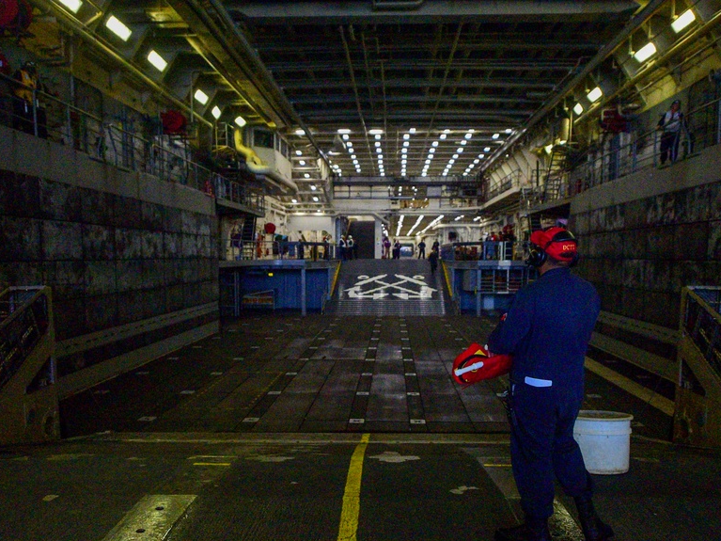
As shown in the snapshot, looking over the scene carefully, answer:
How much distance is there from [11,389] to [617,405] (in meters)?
9.75

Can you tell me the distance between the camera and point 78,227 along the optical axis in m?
10.5

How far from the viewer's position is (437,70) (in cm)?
1972

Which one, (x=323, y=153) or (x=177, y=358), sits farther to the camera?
(x=323, y=153)

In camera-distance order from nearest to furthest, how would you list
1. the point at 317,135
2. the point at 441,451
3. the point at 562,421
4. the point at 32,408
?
the point at 562,421 → the point at 441,451 → the point at 32,408 → the point at 317,135

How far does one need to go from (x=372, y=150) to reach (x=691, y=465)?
99.4 ft

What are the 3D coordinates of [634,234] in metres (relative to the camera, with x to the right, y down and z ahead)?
(7.17, -0.93, 12.59)

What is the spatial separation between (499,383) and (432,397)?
1.82m

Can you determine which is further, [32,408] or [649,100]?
[649,100]

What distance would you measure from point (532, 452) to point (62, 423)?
25.0ft

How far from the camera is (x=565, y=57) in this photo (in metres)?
17.9

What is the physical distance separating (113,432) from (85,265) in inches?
179

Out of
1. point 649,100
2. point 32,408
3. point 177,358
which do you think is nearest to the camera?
point 32,408

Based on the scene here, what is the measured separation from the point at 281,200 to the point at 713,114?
29377 mm

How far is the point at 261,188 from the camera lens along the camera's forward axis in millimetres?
28619

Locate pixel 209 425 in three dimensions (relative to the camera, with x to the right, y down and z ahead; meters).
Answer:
(-2.50, 2.56, 7.97)

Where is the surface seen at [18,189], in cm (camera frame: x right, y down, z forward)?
(-624, -147, 878)

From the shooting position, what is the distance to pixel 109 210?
1166cm

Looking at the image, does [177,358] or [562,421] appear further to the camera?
[177,358]

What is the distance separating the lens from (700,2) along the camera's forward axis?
12.1m

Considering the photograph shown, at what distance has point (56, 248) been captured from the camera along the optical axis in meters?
9.81

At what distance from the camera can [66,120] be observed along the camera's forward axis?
11.5m

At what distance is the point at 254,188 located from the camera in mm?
26010
